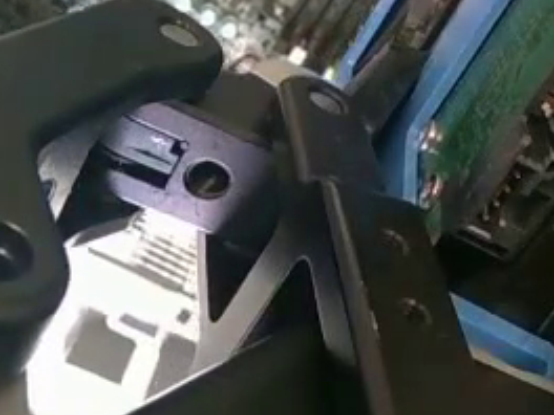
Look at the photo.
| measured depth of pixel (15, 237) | 7.7 centimeters |
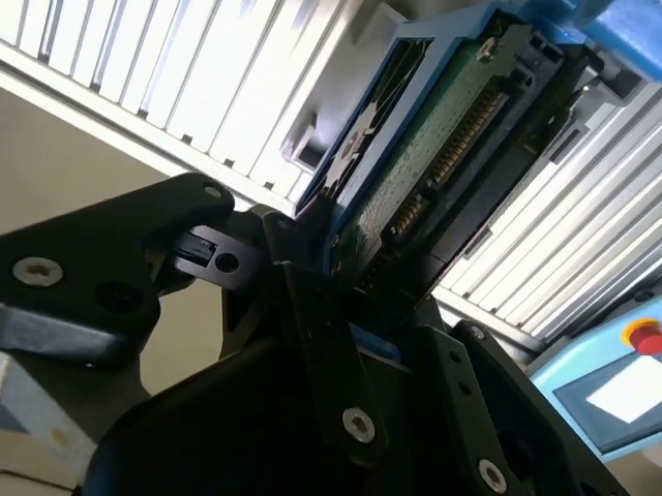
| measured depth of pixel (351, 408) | 6.9 centimeters |
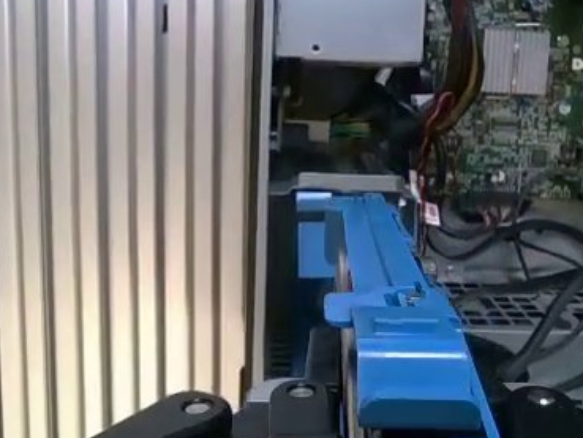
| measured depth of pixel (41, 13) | 44.7 centimeters |
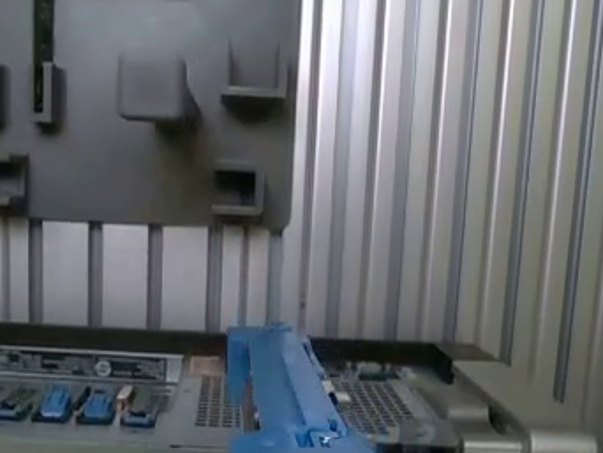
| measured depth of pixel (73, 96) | 43.9 centimeters |
